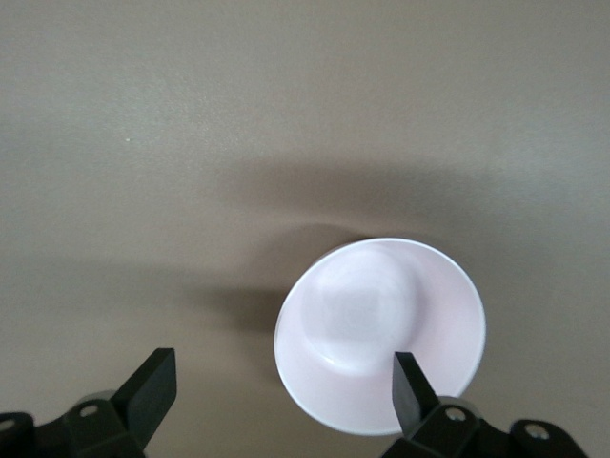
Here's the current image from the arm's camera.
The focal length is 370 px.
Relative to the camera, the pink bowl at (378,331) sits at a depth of 24.9 cm.
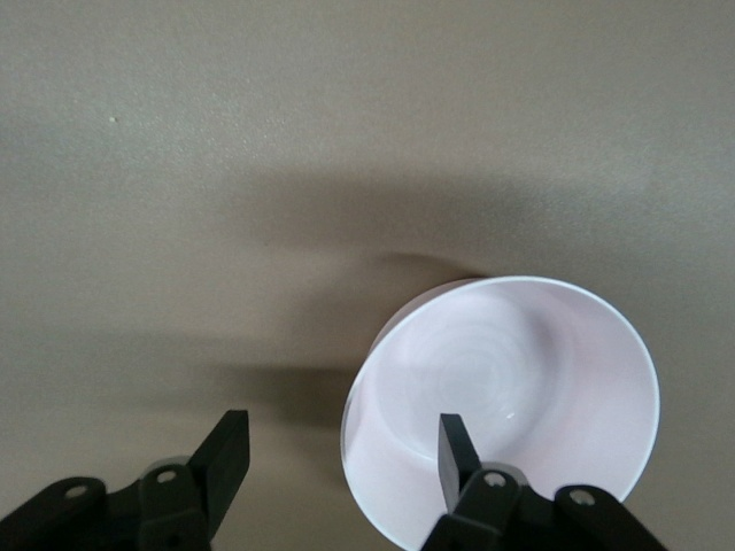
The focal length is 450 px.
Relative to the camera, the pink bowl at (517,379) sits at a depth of 20.2 cm.
